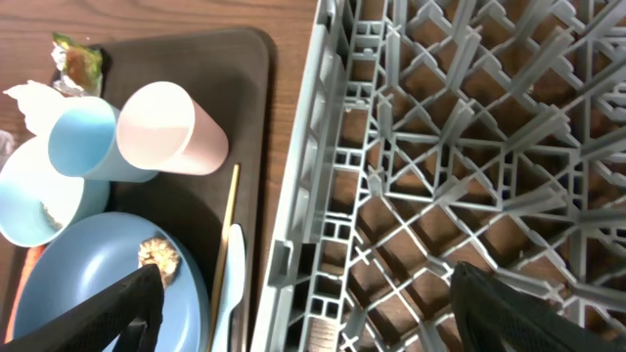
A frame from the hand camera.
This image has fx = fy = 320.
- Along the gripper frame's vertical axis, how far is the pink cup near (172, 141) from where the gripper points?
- down by 30 mm
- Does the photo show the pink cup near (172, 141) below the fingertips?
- no
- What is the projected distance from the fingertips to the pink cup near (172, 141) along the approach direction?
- 228 mm
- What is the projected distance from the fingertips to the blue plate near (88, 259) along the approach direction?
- 192 mm
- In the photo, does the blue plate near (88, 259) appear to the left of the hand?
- yes
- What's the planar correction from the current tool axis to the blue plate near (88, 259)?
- left by 236 mm, down by 149 mm
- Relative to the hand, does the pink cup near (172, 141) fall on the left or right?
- left
